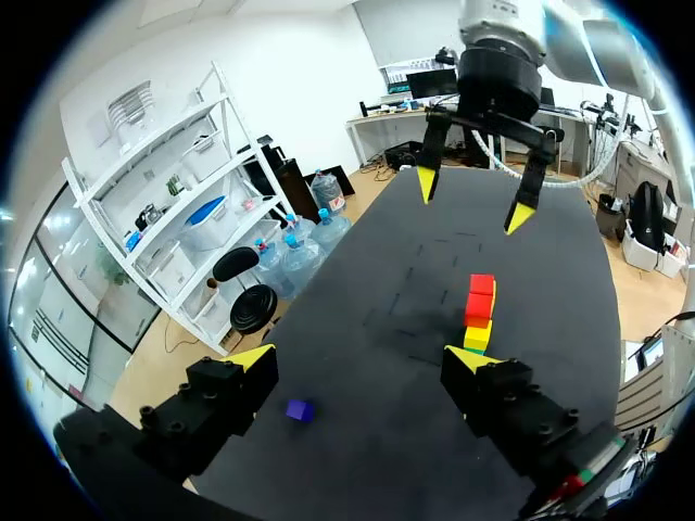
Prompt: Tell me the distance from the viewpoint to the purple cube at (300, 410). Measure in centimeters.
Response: 28.7 centimeters

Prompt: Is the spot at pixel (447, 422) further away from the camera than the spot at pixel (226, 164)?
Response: no

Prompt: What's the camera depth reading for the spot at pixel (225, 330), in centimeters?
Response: 136.3 centimeters

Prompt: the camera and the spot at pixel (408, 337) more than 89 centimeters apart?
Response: no

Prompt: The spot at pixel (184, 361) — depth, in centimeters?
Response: 141.2 centimeters

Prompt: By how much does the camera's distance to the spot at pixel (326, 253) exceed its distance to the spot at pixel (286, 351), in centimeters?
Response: 98.1 centimeters

